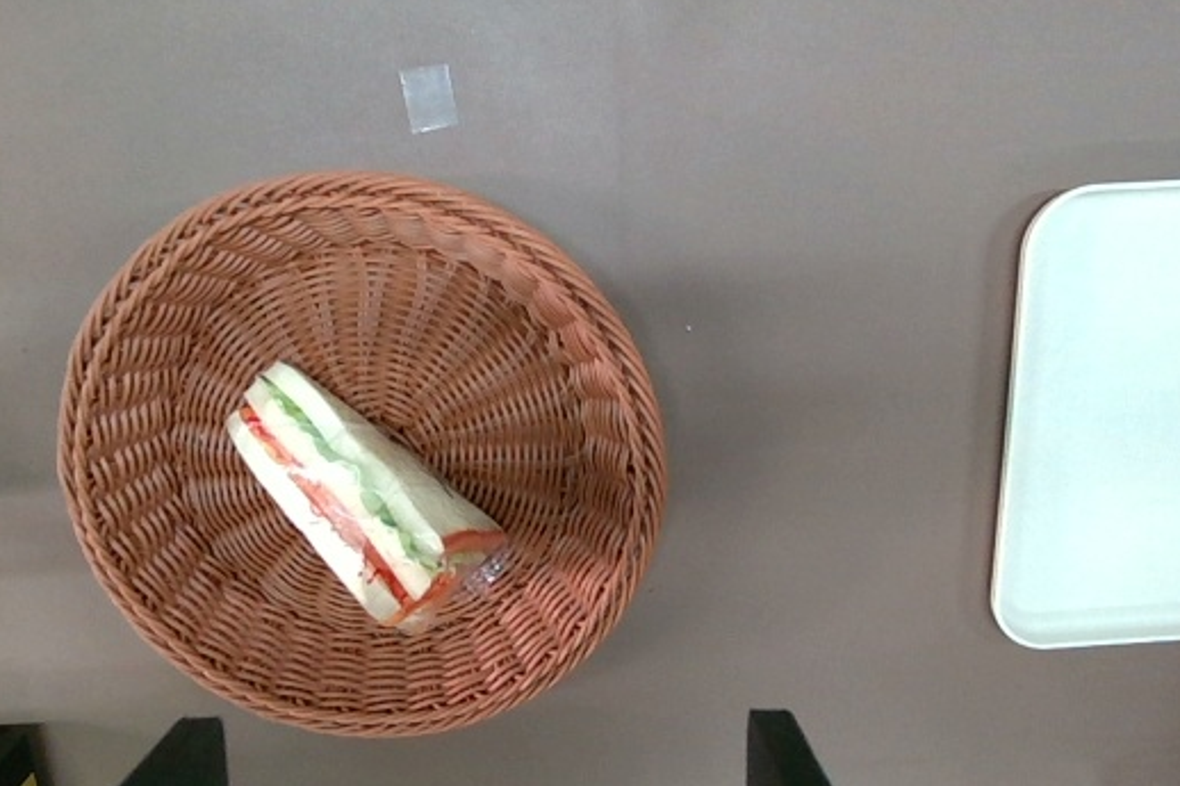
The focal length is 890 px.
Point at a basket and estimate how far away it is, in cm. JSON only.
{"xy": [153, 345], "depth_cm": 43.6}
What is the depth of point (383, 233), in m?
0.435
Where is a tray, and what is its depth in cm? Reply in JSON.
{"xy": [1144, 413], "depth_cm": 48.5}
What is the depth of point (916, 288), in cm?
46.9
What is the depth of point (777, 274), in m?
0.467
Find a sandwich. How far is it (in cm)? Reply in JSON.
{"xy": [365, 497], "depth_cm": 38.9}
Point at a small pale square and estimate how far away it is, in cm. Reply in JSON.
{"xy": [427, 96], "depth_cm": 44.1}
